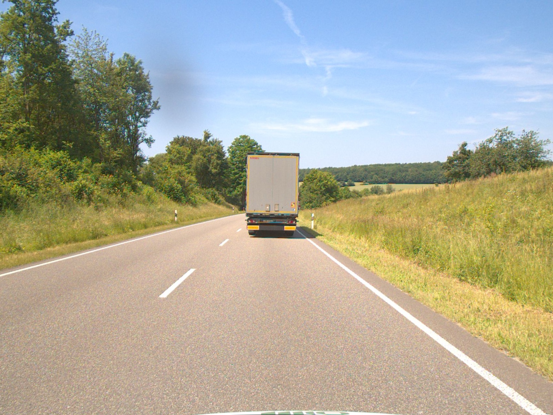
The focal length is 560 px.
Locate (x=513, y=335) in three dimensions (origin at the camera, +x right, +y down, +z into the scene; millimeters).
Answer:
(2732, 1404, 6436)

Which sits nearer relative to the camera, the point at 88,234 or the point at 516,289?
the point at 516,289

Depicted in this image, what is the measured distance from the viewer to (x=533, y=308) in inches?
339

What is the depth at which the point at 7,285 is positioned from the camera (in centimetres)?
1031

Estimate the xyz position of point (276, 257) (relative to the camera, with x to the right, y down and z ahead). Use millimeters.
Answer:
(5, 1430, 16918)

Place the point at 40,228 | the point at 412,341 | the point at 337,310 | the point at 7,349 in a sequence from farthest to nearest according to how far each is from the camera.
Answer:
the point at 40,228, the point at 337,310, the point at 412,341, the point at 7,349

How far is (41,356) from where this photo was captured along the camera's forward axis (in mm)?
5646

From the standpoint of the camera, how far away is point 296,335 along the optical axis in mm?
6722

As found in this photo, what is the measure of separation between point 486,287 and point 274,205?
624 inches

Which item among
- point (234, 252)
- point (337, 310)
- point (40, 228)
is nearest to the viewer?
point (337, 310)

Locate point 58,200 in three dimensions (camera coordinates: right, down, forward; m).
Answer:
(-12.00, -0.37, 30.67)

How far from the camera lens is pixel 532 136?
7398cm

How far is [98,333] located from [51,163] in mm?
33631

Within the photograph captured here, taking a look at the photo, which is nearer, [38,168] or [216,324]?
[216,324]

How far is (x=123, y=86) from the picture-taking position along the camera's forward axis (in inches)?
2684

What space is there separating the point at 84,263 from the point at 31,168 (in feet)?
60.8

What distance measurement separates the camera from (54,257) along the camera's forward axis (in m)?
15.5

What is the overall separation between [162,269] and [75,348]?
724 centimetres

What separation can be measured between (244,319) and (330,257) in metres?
9.53

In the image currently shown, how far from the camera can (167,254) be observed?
17079 mm

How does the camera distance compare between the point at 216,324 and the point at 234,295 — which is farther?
the point at 234,295

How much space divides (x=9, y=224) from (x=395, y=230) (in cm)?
1466

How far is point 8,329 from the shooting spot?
6763mm
